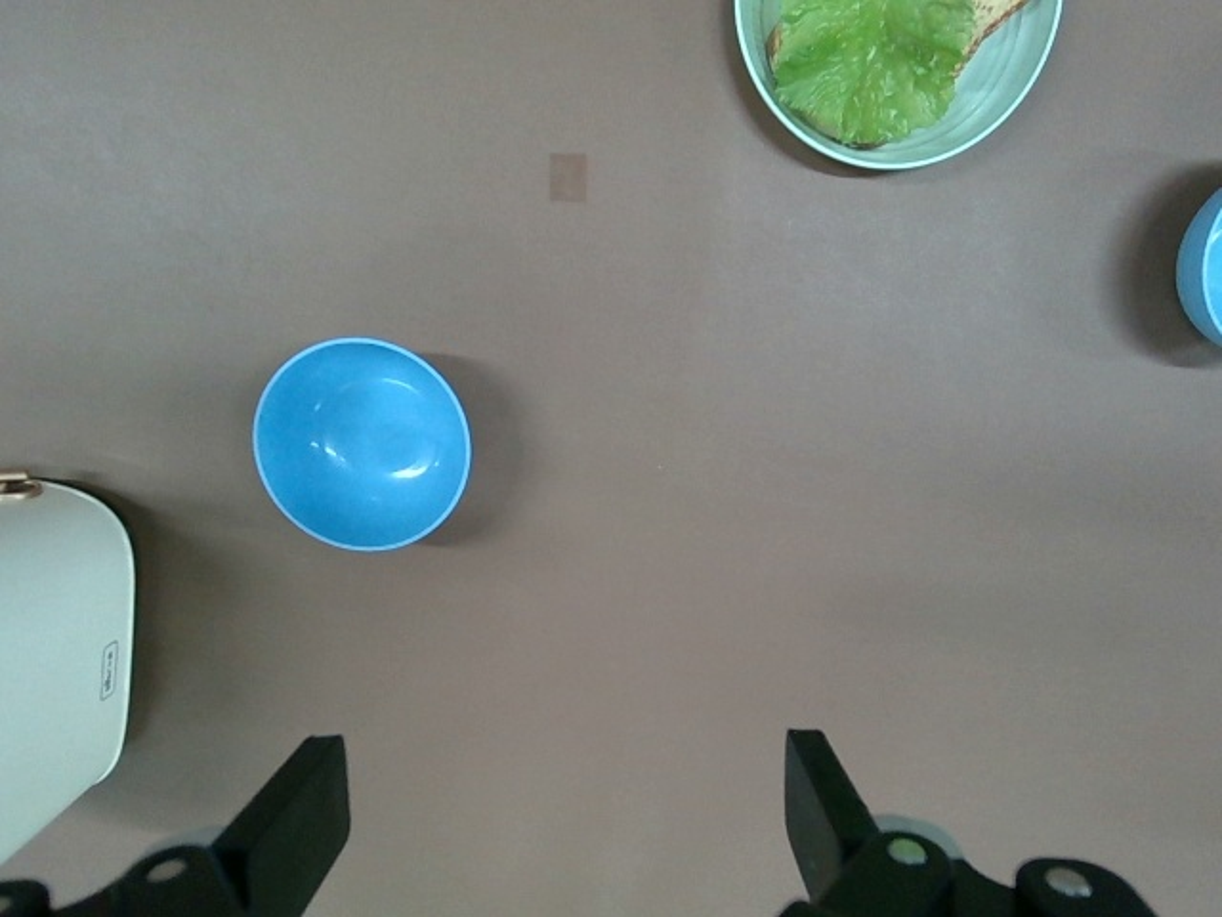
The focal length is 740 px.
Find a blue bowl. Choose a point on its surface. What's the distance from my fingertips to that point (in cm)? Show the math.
Where the fingertips would meet: at (570, 746), depth: about 16.4 cm
Blue bowl: at (363, 438), depth: about 50.4 cm
Ahead = object depth - fingertip depth = 50.4 - 16.4 = 34.0 cm
Right of the fingertips: about -16.2 cm
Down from the fingertips: about -8.2 cm
Straight-line distance = sqrt(ahead^2 + right^2 + down^2) = sqrt(34.0^2 + (-16.2)^2 + (-8.2)^2) = 38.5 cm
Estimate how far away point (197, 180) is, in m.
0.474
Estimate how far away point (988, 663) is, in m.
0.552
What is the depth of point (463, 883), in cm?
58.8
